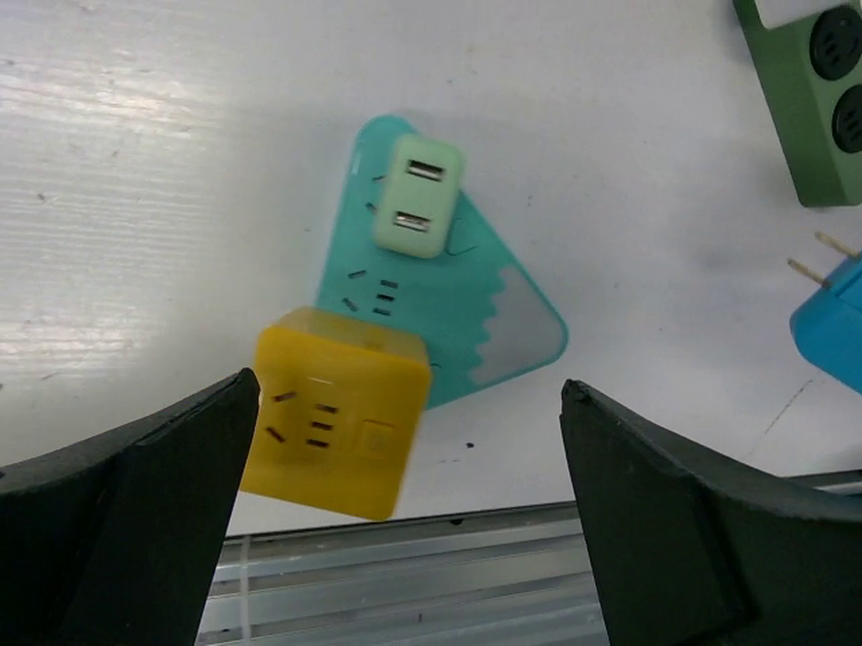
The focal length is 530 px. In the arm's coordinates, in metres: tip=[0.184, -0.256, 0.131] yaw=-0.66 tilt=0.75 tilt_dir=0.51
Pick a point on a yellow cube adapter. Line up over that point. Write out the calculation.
Yellow cube adapter: at (345, 382)
Going straight down, the gripper lands at: (381, 362)
Error right in the image ≈ -0.012 m
Error up in the image ≈ -0.008 m
Image right, in the arm's axes = (cos(yaw), sin(yaw)) = (cos(-0.66), sin(-0.66)) = (0.790, -0.613)
Image up, in the arm's axes = (-sin(yaw), cos(yaw)) = (0.613, 0.790)
Move = error right × image right + error up × image up = -0.012 × (0.790, -0.613) + (-0.008) × (0.613, 0.790) = (-0.014, 0.001) m
New position = tip + move = (0.184, -0.256) + (-0.014, 0.001) = (0.170, -0.255) m
Distance to move = √((-0.014)² + 0.001²) = 0.014 m
Already lined up (within 0.02 m)? 0.014 < 0.02, so yes
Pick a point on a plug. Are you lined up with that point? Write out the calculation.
Plug: at (827, 323)
Going straight down, the gripper lands at: (381, 362)
Error right in the image ≈ 0.159 m
Error up in the image ≈ 0.011 m
Image right, in the arm's axes = (cos(yaw), sin(yaw)) = (cos(-0.66), sin(-0.66)) = (0.790, -0.613)
Image up, in the arm's axes = (-sin(yaw), cos(yaw)) = (0.613, 0.790)
Move = error right × image right + error up × image up = 0.159 × (0.790, -0.613) + 0.011 × (0.613, 0.790) = (0.132, -0.089) m
New position = tip + move = (0.184, -0.256) + (0.132, -0.089) = (0.316, -0.345) m
Distance to move = √(0.132² + (-0.089)²) = 0.159 m
Lined up (within 0.02 m)? 0.159 ≥ 0.02, so no
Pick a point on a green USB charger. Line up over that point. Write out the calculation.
Green USB charger: at (426, 168)
Going straight down, the gripper lands at: (381, 362)
Error right in the image ≈ 0.020 m
Error up in the image ≈ 0.064 m
Image right, in the arm's axes = (cos(yaw), sin(yaw)) = (cos(-0.66), sin(-0.66)) = (0.790, -0.613)
Image up, in the arm's axes = (-sin(yaw), cos(yaw)) = (0.613, 0.790)
Move = error right × image right + error up × image up = 0.020 × (0.790, -0.613) + 0.064 × (0.613, 0.790) = (0.055, 0.038) m
New position = tip + move = (0.184, -0.256) + (0.055, 0.038) = (0.239, -0.218) m
Distance to move = √(0.055² + 0.038²) = 0.067 m
Already lined up (within 0.02 m)? 0.067 ≥ 0.02, so no
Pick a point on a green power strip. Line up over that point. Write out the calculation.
Green power strip: at (806, 59)
Going straight down, the gripper lands at: (381, 362)
Error right in the image ≈ 0.248 m
Error up in the image ≈ 0.133 m
Image right, in the arm's axes = (cos(yaw), sin(yaw)) = (cos(-0.66), sin(-0.66)) = (0.790, -0.613)
Image up, in the arm's axes = (-sin(yaw), cos(yaw)) = (0.613, 0.790)
Move = error right × image right + error up × image up = 0.248 × (0.790, -0.613) + 0.133 × (0.613, 0.790) = (0.277, -0.047) m
New position = tip + move = (0.184, -0.256) + (0.277, -0.047) = (0.461, -0.303) m
Distance to move = √(0.277² + (-0.047)²) = 0.281 m
Already lined up (within 0.02 m)? 0.281 ≥ 0.02, so no
